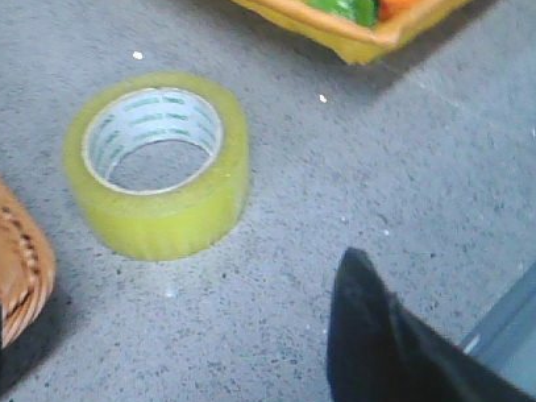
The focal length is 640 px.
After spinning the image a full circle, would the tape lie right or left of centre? left
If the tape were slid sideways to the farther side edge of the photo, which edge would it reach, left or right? right
